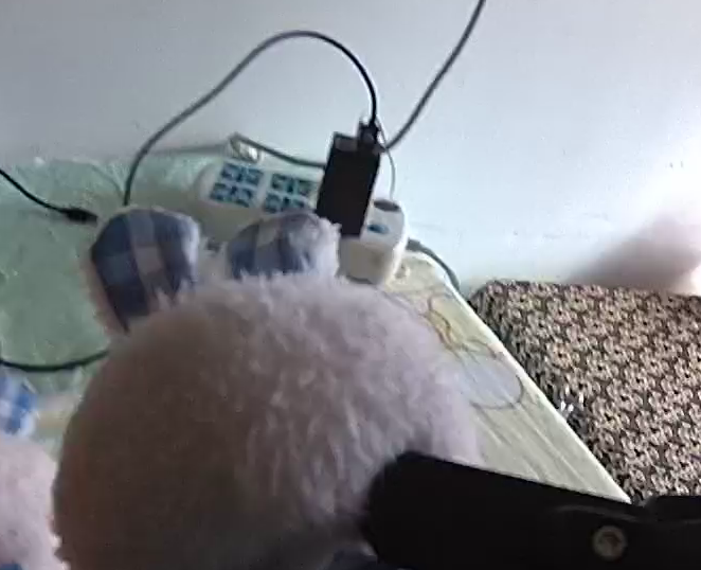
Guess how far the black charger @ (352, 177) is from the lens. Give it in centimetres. About 54.0 centimetres
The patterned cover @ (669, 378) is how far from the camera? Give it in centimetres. About 83.7 centimetres
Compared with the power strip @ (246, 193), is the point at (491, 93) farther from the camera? Yes
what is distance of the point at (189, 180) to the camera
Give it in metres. About 0.648 metres
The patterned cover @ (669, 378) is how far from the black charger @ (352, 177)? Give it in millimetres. About 498 millimetres
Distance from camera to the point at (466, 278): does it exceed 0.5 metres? Yes
